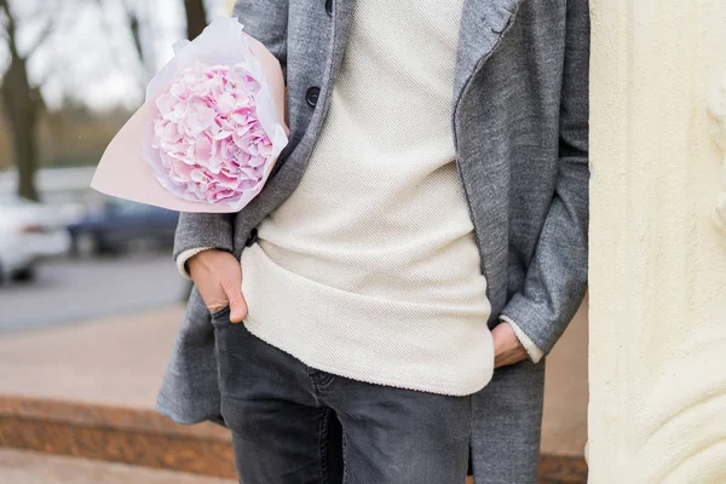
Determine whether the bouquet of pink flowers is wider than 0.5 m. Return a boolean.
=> False
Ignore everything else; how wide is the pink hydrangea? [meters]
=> 0.16 m
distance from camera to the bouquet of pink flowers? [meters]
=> 1.74 m
